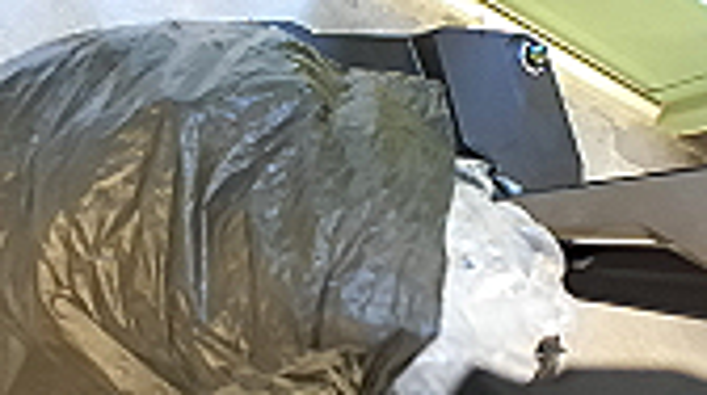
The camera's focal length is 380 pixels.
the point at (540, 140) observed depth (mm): 611
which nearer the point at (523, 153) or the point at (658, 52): point at (523, 153)
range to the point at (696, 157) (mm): 1203
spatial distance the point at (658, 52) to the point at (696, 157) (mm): 429
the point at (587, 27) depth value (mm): 980
